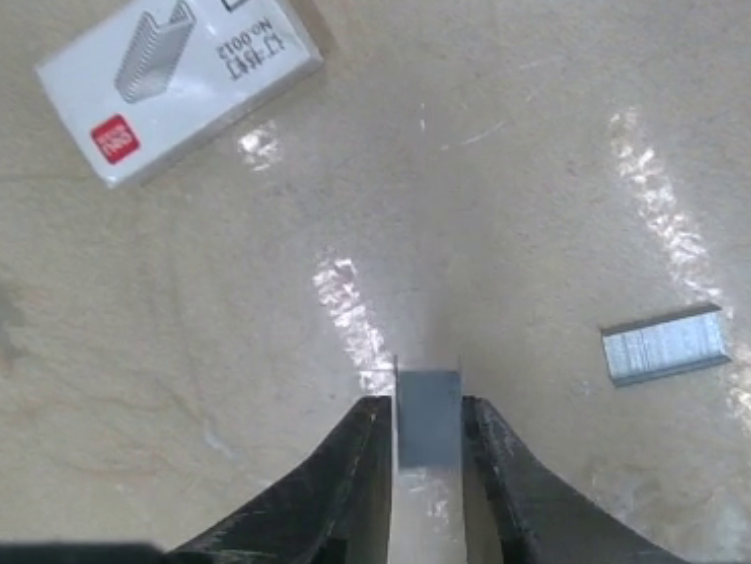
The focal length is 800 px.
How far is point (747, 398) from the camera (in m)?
0.185
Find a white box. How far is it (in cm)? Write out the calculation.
Location: (210, 43)
Endpoints: (134, 0), (220, 129)
Size in pixels = √((220 − 134)² + (129 − 0)²) = 155 px
Real size ≈ 3.1 cm
Depth = focal length × real size / size in pixels = 800 × 3.1 / 155 = 16.0 cm
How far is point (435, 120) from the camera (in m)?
0.180
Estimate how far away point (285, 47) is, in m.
0.165
